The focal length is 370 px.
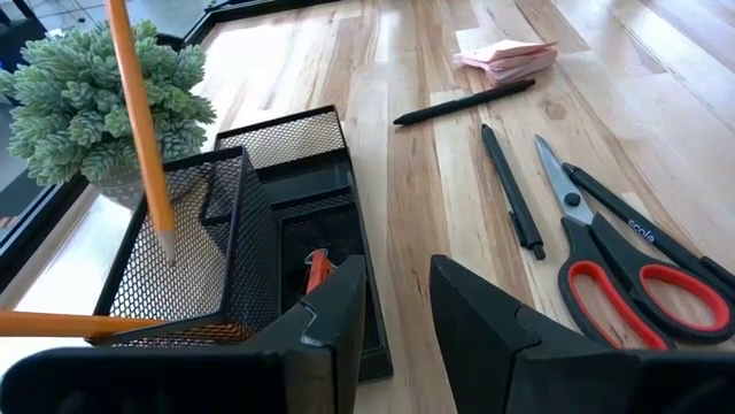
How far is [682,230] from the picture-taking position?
231mm

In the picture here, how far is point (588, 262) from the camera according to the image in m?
0.22

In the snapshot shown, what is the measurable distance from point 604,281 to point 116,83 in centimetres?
35.2

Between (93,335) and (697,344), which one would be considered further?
(697,344)

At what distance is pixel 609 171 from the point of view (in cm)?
27.4

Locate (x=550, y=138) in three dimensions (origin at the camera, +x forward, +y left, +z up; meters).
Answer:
(0.310, -0.151, 0.060)

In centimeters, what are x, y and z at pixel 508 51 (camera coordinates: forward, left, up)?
(36.4, -13.6, 15.6)

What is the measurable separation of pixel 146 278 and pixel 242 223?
5.1cm

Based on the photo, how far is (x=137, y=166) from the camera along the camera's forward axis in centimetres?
27.9

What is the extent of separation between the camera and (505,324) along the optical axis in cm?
6.5

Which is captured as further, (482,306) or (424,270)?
(424,270)

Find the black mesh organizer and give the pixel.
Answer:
(248,248)

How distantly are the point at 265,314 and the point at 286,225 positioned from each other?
0.08m

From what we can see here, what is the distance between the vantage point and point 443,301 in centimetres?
9.0

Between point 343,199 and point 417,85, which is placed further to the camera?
point 417,85

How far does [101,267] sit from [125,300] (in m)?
0.18

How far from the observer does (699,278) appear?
0.672 ft

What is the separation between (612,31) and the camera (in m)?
0.41
